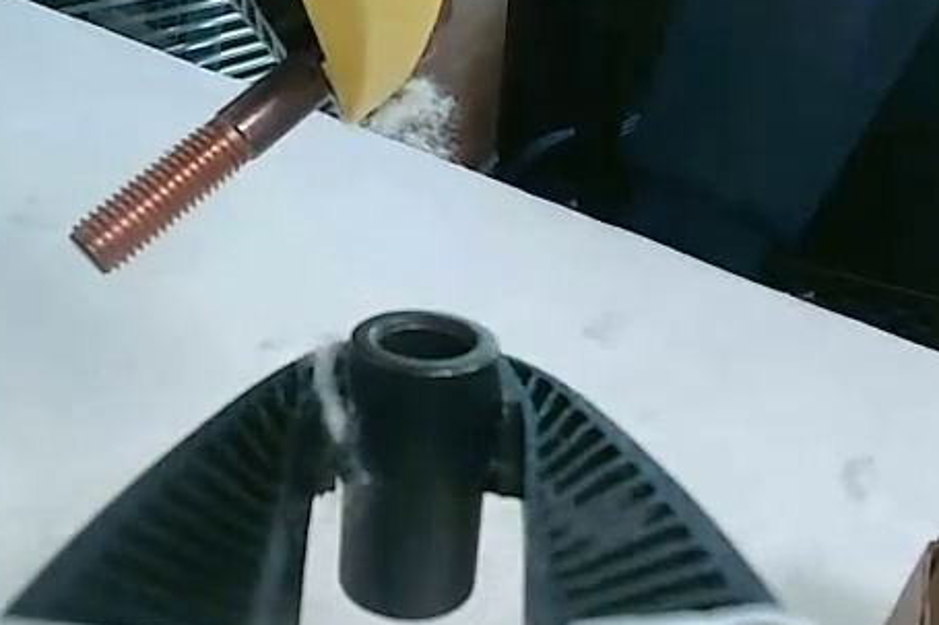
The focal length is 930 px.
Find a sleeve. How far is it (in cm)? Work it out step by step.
Pixel: (415, 448)
Endpoints: (390, 616), (419, 310)
Size in the image = sqrt((419 - 390)**2 + (616 - 310)**2) = 307 px
Actual size ~ 4.0 cm
Depth = focal length * actual size / size in the image = 930 * 4.0 / 307 = 12.1 cm
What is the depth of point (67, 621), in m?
0.080
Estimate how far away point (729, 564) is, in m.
0.089
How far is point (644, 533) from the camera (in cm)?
9.3
